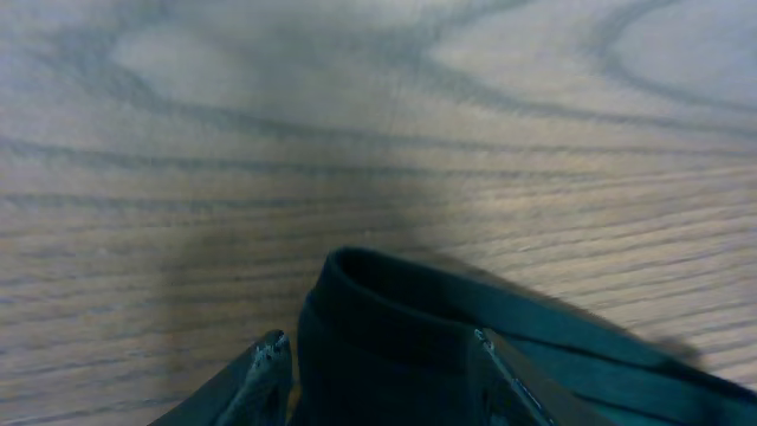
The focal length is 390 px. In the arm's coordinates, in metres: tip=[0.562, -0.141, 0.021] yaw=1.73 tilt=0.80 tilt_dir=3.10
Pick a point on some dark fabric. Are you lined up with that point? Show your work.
Dark fabric: pixel (398, 367)
Where the gripper would land if lowered straight down: (362, 348)
Error right in the picture: about 0.011 m
Error up in the picture: about -0.006 m
Picture right, in the arm's axes = (cos(yaw), sin(yaw)) = (cos(1.73), sin(1.73)) = (-0.159, 0.987)
Picture up, in the arm's axes = (-sin(yaw), cos(yaw)) = (-0.987, -0.159)
Move = error right * picture right + error up * picture up = 0.011 * (-0.159, 0.987) + (-0.006) * (-0.987, -0.159) = (0.004, 0.012) m
Goal = tip + move = (0.562, -0.141) + (0.004, 0.012) = (0.566, -0.129) m
Length of the move = sqrt(0.004^2 + 0.012^2) = 0.013 m
Lined up (within 0.02 m)? 0.013 < 0.02, so yes
